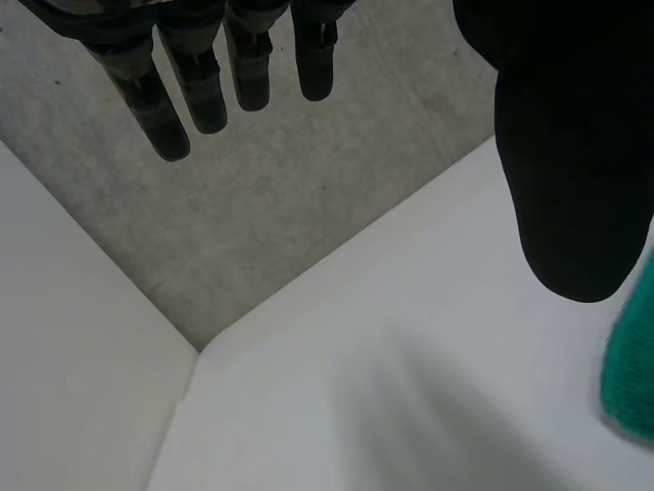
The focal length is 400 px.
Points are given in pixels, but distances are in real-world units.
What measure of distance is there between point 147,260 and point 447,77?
23.40 inches

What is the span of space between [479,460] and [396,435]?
64 mm

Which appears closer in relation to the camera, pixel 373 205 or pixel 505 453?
pixel 505 453

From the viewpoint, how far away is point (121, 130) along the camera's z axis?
2.051ft

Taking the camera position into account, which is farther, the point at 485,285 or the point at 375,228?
the point at 375,228

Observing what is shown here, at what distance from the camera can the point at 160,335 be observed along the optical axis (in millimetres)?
641

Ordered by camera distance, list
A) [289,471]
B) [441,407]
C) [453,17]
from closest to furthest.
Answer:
[441,407]
[289,471]
[453,17]

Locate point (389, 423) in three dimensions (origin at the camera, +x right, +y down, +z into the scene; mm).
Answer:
(44, 125, 285)

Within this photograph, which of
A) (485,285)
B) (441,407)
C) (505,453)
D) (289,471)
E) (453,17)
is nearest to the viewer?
(505,453)

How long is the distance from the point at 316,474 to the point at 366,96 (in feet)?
1.85

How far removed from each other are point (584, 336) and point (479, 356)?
0.221 feet

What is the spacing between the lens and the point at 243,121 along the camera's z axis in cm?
64.6

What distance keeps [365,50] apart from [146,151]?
1.270 ft

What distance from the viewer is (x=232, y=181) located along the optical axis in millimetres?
668

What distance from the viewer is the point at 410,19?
641 millimetres

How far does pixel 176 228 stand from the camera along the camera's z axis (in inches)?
26.59

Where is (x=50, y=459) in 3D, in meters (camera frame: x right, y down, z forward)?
(-0.245, 0.186, 0.351)

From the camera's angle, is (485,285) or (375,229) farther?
(375,229)

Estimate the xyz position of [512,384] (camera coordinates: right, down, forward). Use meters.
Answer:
(0.115, 0.084, 0.249)

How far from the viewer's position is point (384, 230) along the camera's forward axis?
0.64m

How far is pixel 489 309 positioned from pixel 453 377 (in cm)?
7.0

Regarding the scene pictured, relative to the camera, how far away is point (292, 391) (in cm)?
40.1

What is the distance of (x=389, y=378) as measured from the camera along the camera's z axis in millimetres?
325
